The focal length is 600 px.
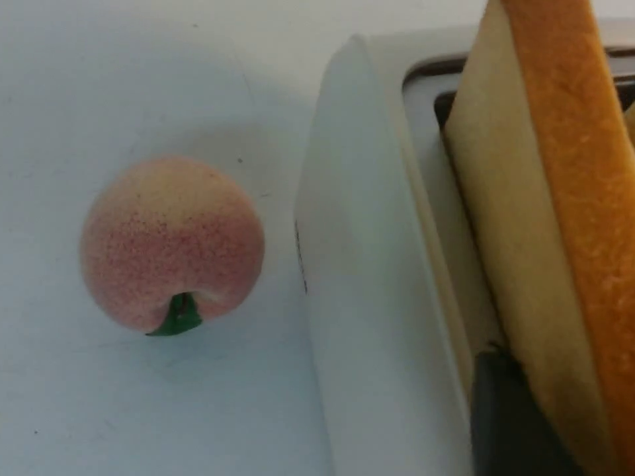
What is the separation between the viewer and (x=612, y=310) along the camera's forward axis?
0.315 feet

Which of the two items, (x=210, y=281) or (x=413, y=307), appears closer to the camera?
(x=413, y=307)

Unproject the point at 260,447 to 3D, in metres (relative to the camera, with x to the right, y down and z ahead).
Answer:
(-0.027, 0.100, 0.285)

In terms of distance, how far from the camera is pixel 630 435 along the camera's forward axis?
9.1cm

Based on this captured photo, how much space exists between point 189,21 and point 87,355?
0.208 m

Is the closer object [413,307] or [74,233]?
[413,307]

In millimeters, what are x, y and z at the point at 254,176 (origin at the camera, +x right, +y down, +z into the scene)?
(-35, -35, 340)

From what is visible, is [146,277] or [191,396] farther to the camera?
[191,396]

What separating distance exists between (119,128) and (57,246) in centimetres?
7.4

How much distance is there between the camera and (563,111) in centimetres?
10.6

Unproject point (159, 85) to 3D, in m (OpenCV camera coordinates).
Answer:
(-0.091, -0.088, 0.356)

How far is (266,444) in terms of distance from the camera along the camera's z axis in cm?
28.6

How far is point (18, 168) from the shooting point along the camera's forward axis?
326 millimetres

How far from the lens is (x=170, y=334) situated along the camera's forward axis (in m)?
0.287

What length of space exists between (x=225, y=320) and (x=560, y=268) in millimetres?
226

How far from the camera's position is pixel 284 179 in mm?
341

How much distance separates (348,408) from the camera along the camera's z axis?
242 mm

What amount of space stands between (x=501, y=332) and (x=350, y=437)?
0.410ft

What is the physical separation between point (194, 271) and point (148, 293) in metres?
0.022

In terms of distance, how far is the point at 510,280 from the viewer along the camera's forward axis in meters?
0.128

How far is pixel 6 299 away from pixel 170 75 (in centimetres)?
15.3

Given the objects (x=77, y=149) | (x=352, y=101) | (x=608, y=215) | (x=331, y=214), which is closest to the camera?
(x=608, y=215)

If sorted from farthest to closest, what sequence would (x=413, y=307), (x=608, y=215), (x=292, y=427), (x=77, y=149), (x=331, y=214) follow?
1. (x=77, y=149)
2. (x=292, y=427)
3. (x=331, y=214)
4. (x=413, y=307)
5. (x=608, y=215)
